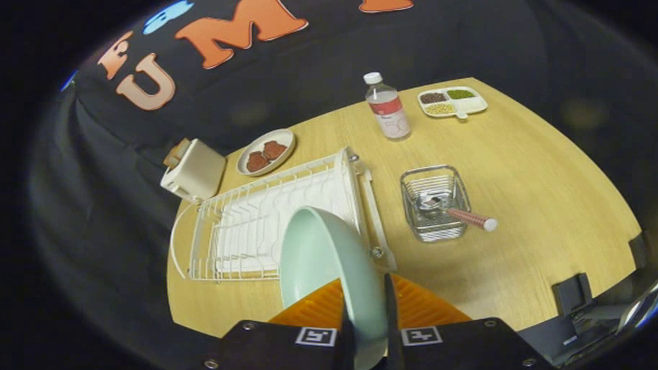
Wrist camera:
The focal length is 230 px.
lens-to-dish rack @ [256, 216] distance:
0.52 meters
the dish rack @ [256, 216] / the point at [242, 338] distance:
0.48 meters
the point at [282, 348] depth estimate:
0.06 meters
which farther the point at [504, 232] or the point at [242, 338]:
the point at [504, 232]
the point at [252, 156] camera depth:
0.67 meters
